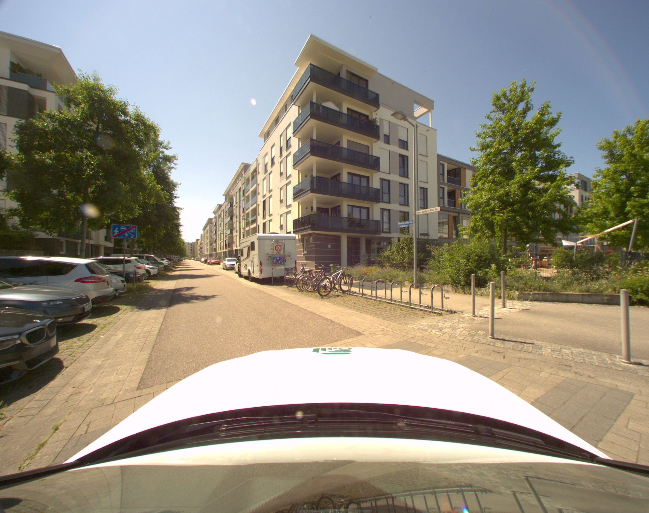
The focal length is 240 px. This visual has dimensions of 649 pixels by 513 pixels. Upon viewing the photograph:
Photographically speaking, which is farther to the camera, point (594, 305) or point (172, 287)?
point (172, 287)

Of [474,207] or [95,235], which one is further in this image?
[95,235]

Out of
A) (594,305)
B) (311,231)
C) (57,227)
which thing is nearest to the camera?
(594,305)

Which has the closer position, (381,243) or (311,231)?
(311,231)

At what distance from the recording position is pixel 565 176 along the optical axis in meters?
9.90

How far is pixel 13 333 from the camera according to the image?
2986 mm

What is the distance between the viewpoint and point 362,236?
23.8 m

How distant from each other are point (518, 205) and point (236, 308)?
38.6 feet

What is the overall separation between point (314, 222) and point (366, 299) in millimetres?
11619

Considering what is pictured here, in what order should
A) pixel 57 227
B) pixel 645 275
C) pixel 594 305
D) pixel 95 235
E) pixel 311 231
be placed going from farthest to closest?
pixel 95 235, pixel 311 231, pixel 57 227, pixel 645 275, pixel 594 305

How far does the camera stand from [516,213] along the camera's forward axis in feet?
33.1

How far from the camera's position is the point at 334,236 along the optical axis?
70.2 feet

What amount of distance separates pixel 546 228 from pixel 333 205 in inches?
606

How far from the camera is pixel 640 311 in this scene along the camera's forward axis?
560 cm

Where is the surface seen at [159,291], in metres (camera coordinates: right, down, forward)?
(-8.16, 1.71, 11.70)

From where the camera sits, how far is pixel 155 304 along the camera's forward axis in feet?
27.6

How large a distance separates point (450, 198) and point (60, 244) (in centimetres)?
4097

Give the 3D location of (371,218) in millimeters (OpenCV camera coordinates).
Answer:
(3923, -3342, 22409)

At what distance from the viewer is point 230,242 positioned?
54675 mm

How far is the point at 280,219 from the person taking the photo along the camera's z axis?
26.0 m

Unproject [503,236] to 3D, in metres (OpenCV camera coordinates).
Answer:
(6.65, -0.71, 9.26)

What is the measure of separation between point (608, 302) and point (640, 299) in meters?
1.22

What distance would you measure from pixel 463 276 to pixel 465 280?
0.22m
